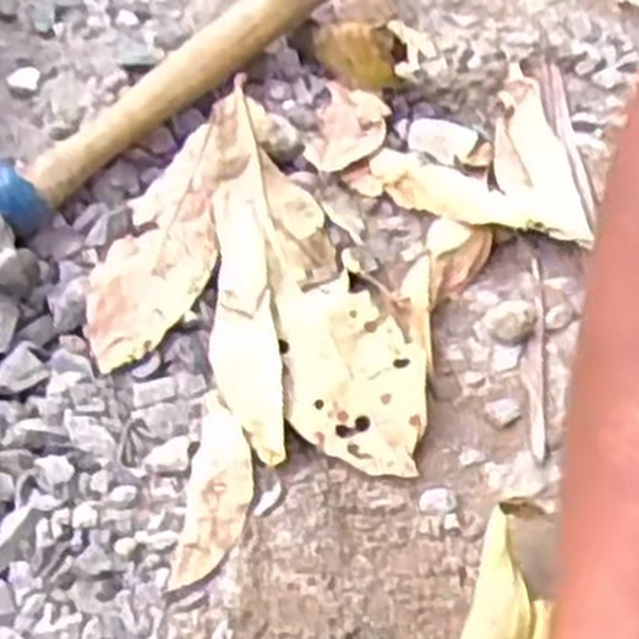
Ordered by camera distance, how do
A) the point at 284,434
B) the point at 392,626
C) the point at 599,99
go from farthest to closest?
the point at 599,99 > the point at 284,434 > the point at 392,626

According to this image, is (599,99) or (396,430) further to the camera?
(599,99)

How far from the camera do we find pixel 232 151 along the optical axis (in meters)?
0.637

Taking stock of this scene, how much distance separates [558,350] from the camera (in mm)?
604

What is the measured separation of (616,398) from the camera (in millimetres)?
263

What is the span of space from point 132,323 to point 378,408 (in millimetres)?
136

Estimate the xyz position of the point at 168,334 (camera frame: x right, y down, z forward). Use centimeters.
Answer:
(-7.8, 0.8, 59.2)

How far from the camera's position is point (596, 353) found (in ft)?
0.889

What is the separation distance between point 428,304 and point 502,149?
128 millimetres

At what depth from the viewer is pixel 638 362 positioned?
0.262 metres

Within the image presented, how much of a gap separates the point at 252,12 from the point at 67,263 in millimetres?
192

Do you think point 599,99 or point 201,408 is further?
point 599,99

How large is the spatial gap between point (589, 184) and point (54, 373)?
13.02 inches

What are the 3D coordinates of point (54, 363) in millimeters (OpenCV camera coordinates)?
(-136, 23, 588)

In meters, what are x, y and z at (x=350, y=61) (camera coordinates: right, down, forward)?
(0.020, -0.160, 0.710)

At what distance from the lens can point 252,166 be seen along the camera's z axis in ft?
2.102

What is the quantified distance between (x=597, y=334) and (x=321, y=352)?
1.012 ft

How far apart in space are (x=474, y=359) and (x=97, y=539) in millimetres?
220

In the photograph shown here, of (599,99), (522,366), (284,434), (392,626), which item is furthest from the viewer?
(599,99)

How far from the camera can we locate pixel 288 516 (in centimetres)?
51.9

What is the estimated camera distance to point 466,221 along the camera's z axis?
25.06 inches

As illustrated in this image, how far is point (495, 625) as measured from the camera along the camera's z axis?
0.463 metres
